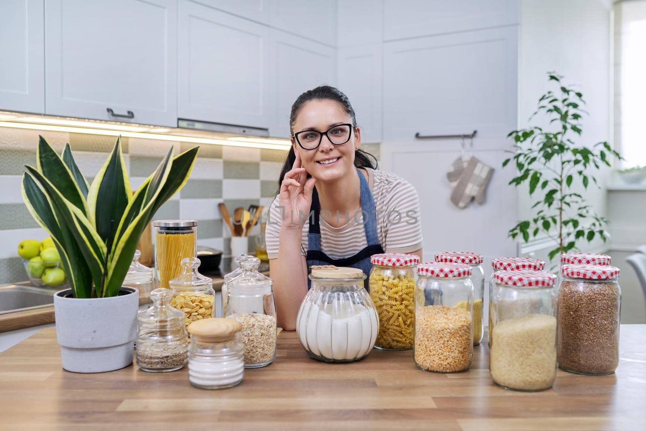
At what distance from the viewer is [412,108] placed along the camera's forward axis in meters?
3.11

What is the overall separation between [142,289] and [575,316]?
84cm

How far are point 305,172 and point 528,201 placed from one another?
192 cm

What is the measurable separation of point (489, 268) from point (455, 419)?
222 centimetres

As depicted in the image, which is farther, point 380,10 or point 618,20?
point 618,20

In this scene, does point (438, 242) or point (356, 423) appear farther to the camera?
point (438, 242)

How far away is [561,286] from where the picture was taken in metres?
0.97

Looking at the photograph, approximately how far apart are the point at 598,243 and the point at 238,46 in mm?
2905

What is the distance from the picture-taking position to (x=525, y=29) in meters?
2.83

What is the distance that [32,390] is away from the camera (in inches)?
36.3

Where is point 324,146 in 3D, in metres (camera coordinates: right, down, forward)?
(0.00, -0.19, 1.51)

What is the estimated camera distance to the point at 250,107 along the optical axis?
2.74m

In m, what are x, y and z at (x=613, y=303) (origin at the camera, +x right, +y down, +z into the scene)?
(0.49, 0.15, 0.93)

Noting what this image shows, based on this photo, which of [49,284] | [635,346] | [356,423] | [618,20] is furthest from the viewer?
[618,20]

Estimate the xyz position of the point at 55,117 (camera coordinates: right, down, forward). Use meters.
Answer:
(-0.99, -0.36, 2.04)

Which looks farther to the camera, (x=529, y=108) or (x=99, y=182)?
(x=529, y=108)

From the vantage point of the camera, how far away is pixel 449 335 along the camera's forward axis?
967mm

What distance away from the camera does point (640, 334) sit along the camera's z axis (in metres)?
1.26

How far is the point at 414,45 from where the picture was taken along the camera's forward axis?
307 centimetres

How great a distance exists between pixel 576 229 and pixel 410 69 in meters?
1.61

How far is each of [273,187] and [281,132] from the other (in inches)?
23.0

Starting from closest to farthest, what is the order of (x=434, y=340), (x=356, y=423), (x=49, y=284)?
1. (x=356, y=423)
2. (x=434, y=340)
3. (x=49, y=284)

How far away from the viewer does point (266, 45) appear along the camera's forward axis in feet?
9.18
